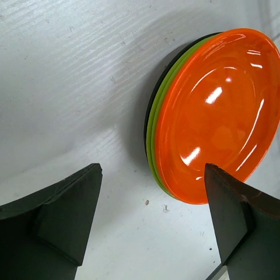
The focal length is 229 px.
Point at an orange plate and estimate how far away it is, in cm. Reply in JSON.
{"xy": [223, 111], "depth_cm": 21.1}
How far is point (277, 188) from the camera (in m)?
0.361
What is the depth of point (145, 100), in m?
0.181
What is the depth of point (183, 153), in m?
0.202
